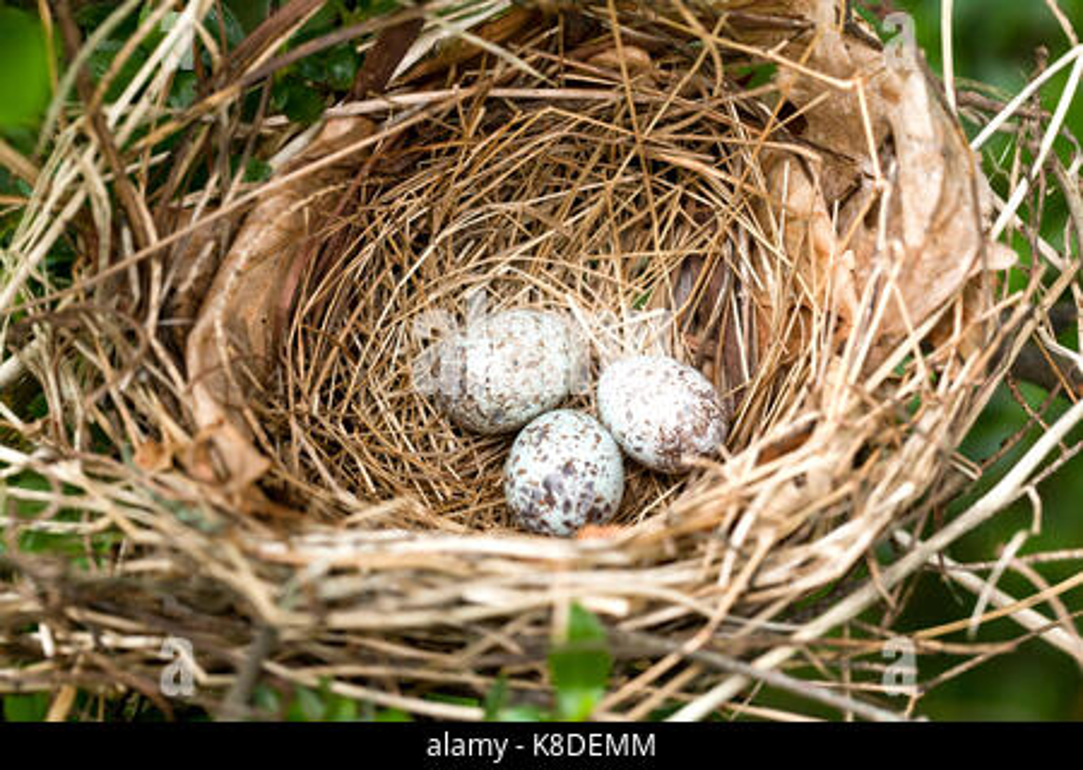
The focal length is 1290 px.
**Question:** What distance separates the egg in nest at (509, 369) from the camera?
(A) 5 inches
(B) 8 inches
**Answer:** B

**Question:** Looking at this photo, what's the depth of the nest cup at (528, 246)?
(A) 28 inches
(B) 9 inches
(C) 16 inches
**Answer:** B

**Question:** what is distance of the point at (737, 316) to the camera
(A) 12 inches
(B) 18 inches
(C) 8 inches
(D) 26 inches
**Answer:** C

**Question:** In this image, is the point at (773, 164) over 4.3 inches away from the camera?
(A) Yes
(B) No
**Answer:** A

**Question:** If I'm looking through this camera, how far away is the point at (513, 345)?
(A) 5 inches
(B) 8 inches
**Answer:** B

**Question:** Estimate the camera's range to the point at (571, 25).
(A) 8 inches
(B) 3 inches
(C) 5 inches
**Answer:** A

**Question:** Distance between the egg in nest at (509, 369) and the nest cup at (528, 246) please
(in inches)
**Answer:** 1 inch.

